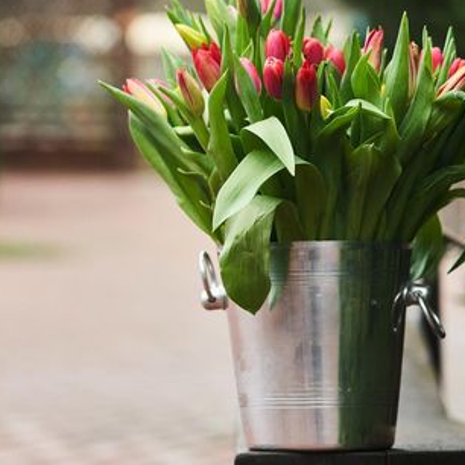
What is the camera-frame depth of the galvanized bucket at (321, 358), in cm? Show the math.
Opposite edges: (201, 304), (431, 304)
Actual size across the view ≈ 32.1 cm
Size in the image = 431 - 201 = 230 px
Focal length ≈ 1860 px
Distance from the camera = focal length × actual size / size in the image = 1860 × 32.1 / 230 = 259.6 cm
